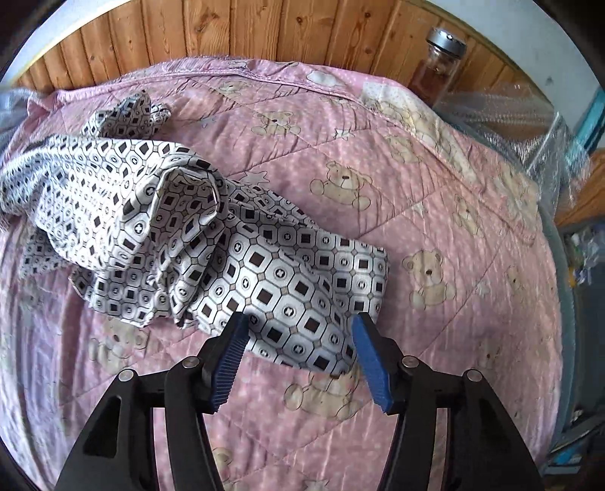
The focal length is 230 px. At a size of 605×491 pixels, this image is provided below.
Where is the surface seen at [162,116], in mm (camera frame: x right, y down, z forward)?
(-177, -182, 221)

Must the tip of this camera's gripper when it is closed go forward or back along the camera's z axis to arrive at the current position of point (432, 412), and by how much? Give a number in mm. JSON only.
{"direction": "back", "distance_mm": 80}

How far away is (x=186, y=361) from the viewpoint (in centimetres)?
7.4

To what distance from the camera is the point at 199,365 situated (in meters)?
0.073

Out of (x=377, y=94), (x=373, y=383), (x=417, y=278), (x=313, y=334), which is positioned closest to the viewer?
(x=373, y=383)

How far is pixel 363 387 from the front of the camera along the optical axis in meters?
0.150

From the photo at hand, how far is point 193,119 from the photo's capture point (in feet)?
0.772

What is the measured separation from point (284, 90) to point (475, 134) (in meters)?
0.407

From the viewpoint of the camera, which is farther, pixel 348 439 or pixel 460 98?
pixel 460 98

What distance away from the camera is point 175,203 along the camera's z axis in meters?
0.113

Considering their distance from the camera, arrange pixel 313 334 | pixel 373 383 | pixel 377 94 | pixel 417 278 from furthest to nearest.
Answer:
1. pixel 377 94
2. pixel 417 278
3. pixel 313 334
4. pixel 373 383

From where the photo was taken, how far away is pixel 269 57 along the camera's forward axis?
31.3 cm

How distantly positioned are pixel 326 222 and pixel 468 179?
239mm

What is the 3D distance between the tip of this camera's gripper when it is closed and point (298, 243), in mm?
57

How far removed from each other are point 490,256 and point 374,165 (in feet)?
0.603

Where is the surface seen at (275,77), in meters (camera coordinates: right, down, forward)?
(-0.037, -0.284, 0.286)

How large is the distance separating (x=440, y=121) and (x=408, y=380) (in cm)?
36.3

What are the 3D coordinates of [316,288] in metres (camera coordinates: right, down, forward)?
(0.010, 0.018, 0.135)

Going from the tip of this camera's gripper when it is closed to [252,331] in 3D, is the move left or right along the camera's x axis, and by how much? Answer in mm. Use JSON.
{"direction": "left", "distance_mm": 27}

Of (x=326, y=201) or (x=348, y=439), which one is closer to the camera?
(x=348, y=439)

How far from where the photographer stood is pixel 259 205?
17.5 cm

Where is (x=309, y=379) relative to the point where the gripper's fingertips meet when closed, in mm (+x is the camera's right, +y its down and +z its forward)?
(6, 50, 20)

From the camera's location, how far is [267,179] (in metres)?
0.210

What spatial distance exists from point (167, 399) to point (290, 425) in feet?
0.375

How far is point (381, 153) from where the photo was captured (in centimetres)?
24.8

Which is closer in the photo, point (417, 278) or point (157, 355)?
point (157, 355)

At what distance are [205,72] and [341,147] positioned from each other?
0.903 feet
